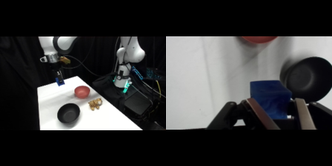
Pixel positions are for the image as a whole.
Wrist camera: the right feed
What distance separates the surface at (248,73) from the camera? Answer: 370 millimetres
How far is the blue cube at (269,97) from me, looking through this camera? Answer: 120 millimetres
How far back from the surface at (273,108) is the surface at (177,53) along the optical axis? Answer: 214 millimetres
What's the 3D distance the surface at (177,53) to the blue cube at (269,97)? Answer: 393 millimetres
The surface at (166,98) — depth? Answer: 385 millimetres
